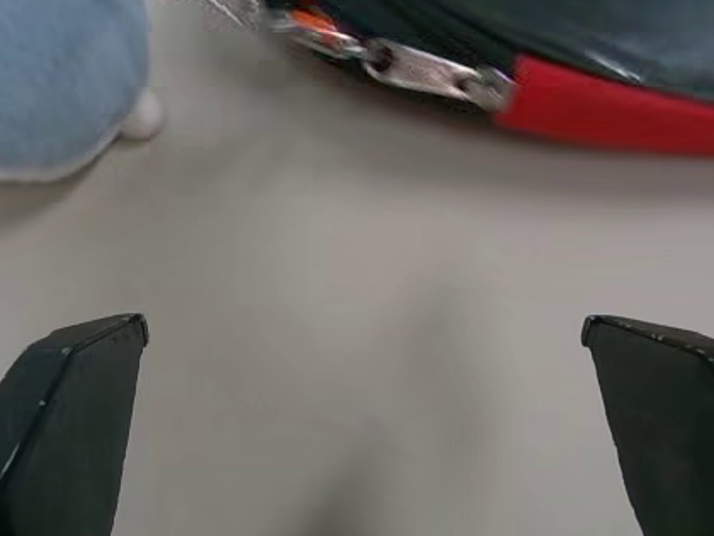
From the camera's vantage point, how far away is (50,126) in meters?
0.156

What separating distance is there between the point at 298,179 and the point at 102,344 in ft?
0.355

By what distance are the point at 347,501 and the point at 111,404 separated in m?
0.066

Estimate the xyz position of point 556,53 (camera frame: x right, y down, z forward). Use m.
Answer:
(0.048, -0.052, 0.166)

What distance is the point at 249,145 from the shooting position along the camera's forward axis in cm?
18.9

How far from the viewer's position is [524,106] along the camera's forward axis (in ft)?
0.553

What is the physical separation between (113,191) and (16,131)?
3.5cm

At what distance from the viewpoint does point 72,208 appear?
178 mm

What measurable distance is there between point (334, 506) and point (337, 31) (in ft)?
0.391

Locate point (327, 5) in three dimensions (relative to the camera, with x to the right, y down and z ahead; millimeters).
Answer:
(-8, -71, 182)

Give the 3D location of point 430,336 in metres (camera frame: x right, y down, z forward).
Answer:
(0.017, 0.016, 0.154)

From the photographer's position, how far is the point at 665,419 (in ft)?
0.275

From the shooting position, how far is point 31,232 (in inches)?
6.84

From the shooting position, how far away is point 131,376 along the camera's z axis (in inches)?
3.77

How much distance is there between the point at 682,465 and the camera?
3.12 inches

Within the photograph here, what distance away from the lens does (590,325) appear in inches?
4.24
